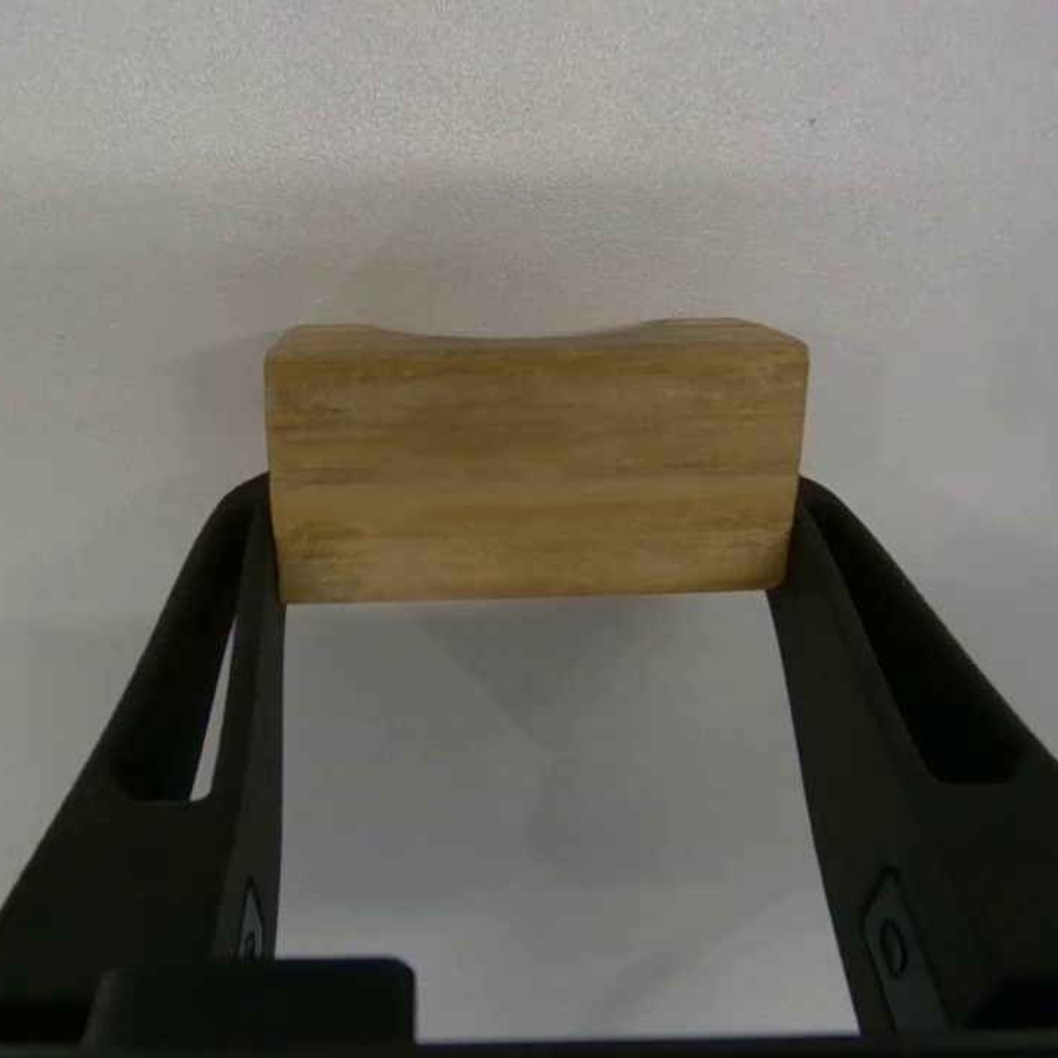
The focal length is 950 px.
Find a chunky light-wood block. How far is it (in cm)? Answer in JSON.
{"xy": [526, 465], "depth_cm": 11.1}
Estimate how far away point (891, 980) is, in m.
0.086
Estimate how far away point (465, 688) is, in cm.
14.1
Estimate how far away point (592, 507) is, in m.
0.113
